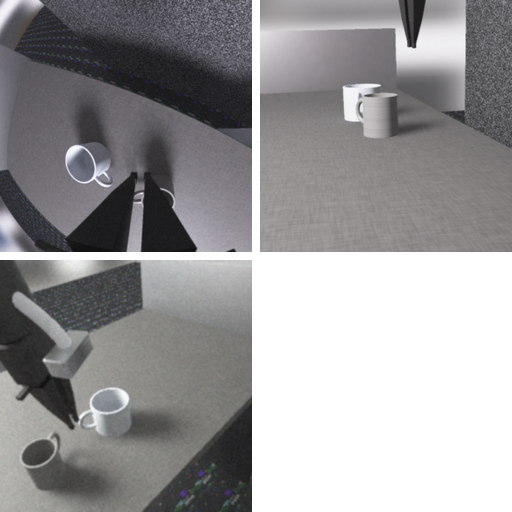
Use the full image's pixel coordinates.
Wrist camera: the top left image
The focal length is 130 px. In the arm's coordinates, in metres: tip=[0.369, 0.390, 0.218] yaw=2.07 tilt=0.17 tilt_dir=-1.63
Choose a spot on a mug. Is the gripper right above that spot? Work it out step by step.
Mug: at (85, 163)
Going straight down, the gripper lands at: (153, 151)
Gap right in the image ≈ -0.195 m
Gap up in the image ≈ -0.044 m
Image right, in the arm's axes = (cos(yaw), sin(yaw)) = (cos(2.07), sin(2.07)) = (-0.479, 0.878)
Image up, in the arm's axes = (-sin(yaw), cos(yaw)) = (-0.878, -0.479)
Move = gap right * image right + gap up * image up = -0.195 * (-0.479, 0.878) + (-0.044) * (-0.878, -0.479) = (0.132, -0.150) m
Goal = tip + move = (0.369, 0.390) + (0.132, -0.150) = (0.501, 0.240) m
Distance to move = sqrt(0.132^2 + (-0.150)^2) = 0.200 m
Lined up (within 0.02 m)? 0.200 >= 0.02, so no
